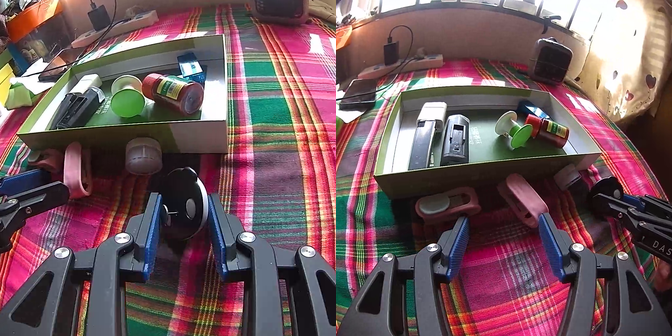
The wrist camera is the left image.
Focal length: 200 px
**Question:** Estimate the white cap at pixel (144, 155)'s real width, not how big it looks in the image. (in cm) Tell me briefly.
**Answer:** It measures about 2.7 cm.

**Question:** Please estimate how far the red jar at pixel (175, 92) lies from the green box at pixel (105, 134). (in cm) Tell me briefly.
**Answer:** Close to 6.6 cm.

**Question:** What's the z-distance of the green spool at pixel (128, 98) from the camera? (in cm) Tell me briefly.
**Answer:** 18.5 cm.

